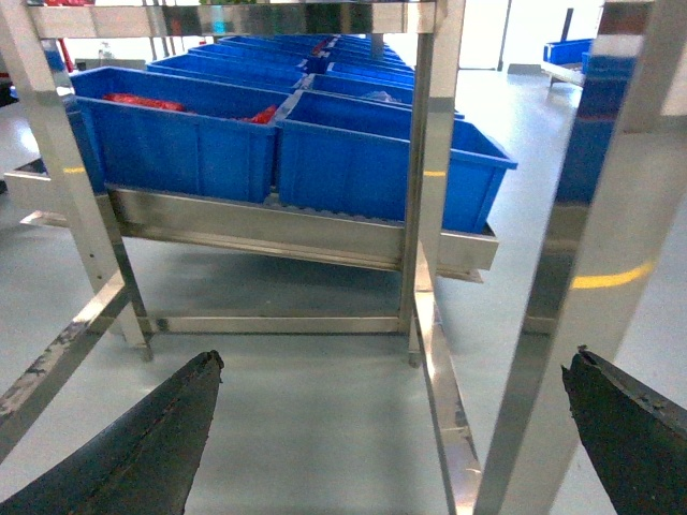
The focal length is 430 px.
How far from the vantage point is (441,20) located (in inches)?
22.17

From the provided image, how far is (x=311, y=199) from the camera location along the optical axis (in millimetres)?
891

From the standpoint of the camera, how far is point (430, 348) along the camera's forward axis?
0.67 m

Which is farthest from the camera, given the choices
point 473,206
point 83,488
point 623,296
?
point 473,206

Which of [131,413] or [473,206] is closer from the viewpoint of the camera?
[131,413]

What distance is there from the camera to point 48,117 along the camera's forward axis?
0.65 metres

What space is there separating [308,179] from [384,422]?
19.34 inches

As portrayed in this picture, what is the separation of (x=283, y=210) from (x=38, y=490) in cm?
79.6

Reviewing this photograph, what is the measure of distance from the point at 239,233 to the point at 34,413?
44.4 centimetres

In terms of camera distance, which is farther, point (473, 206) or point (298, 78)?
point (298, 78)

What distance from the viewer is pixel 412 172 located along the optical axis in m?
0.75

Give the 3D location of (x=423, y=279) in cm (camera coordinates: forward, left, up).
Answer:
(77.9, -13.1, -2.3)

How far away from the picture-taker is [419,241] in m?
0.74

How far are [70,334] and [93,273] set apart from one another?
0.20m

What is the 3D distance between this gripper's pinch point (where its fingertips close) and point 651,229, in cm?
14.9

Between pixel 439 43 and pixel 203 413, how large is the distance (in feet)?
2.01

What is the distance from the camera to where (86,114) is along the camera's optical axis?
785 mm

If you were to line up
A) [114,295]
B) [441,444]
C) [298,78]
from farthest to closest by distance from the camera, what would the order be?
[298,78] > [114,295] > [441,444]

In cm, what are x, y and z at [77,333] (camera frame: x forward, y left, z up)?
(68.3, 43.8, -10.6)

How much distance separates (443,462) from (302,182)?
58.4 cm

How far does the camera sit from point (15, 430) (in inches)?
21.64

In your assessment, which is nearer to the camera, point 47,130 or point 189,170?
point 47,130

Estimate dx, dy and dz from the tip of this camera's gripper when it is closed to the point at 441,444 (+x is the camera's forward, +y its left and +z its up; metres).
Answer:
(0.416, -0.101, -0.193)

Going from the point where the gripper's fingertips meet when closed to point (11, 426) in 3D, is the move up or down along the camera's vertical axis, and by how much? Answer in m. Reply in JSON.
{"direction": "down", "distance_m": 0.181}

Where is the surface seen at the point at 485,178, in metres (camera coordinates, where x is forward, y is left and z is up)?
(0.851, -0.268, 0.176)

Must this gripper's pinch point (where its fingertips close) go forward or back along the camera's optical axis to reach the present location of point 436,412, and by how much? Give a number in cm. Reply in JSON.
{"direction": "forward", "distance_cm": 46.2}

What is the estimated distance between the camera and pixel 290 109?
0.88 m
